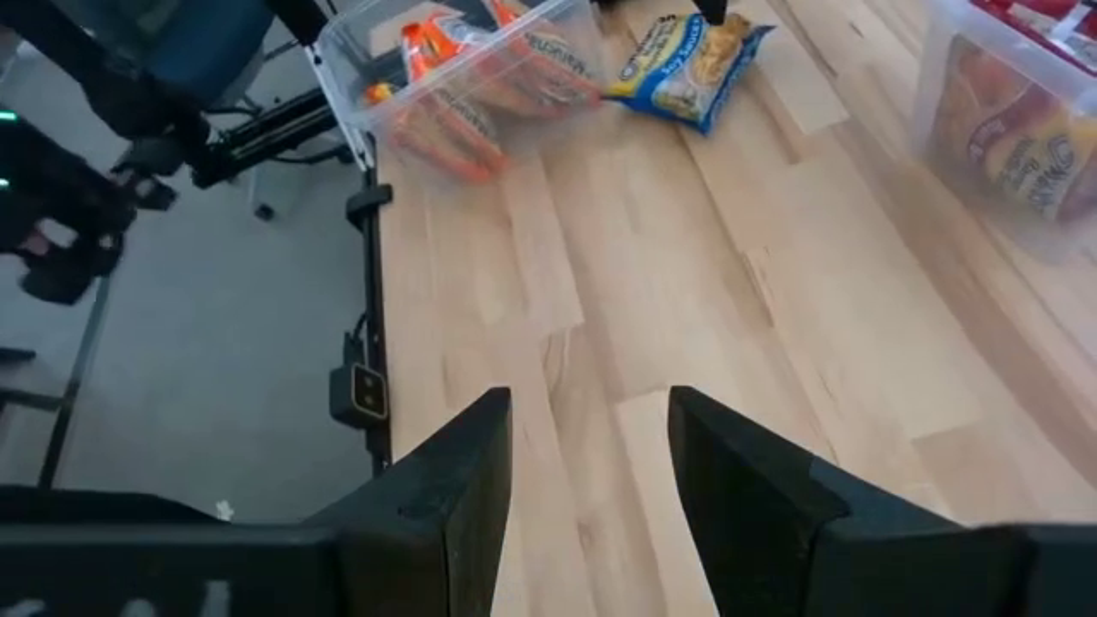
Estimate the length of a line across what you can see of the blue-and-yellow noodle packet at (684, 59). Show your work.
True size ≈ 9.7 cm
Edge pixels: (646, 36), (730, 87)
Size in pixels = √((730 - 646)² + (87 - 36)²) = 98 px
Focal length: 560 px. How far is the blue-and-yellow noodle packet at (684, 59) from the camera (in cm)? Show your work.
Depth = focal length · true size / size in pixels = 560 · 9.7 / 98 = 55.4 cm
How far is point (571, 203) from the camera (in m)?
0.542
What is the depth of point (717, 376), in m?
0.419
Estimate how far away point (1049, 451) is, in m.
0.332
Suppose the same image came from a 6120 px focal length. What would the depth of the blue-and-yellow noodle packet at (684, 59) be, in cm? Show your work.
Depth = focal length · true size / size in pixels = 6120 · 9.7 / 98 = 605.8 cm
